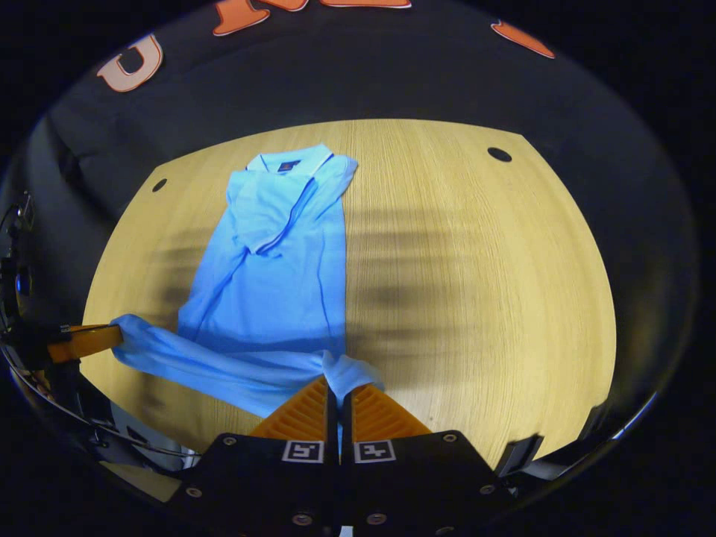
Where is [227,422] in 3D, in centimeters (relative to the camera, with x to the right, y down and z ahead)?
(-14.4, 20.0, 18.7)

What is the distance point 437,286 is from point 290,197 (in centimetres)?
25.5

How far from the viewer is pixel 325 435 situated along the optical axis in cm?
7.6

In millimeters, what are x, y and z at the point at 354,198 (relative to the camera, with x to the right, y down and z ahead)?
(-3, -118, 340)

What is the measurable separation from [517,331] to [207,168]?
2.267 ft

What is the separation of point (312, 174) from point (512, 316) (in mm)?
374

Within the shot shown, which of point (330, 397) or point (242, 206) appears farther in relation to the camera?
point (242, 206)

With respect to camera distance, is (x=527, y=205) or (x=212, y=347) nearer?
(x=212, y=347)

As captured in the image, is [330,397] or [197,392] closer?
[330,397]

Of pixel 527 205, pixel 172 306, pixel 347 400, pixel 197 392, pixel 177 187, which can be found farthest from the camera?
pixel 177 187

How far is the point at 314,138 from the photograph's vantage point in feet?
1.482

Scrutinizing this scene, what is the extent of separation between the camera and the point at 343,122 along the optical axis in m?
0.480

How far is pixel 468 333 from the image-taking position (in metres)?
0.228

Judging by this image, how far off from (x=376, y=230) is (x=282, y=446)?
0.925 feet

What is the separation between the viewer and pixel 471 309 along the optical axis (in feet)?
0.789

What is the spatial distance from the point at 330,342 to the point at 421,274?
0.132 meters

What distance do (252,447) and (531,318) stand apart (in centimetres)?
29.7

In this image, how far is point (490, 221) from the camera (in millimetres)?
299

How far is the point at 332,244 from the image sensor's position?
11.61 inches

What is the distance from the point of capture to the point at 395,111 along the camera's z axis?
445mm

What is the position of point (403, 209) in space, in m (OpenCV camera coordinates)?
(0.065, -0.093, 0.321)

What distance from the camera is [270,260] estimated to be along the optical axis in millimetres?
286

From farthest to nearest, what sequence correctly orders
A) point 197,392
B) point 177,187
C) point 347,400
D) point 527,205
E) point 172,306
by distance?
point 177,187 → point 527,205 → point 172,306 → point 197,392 → point 347,400
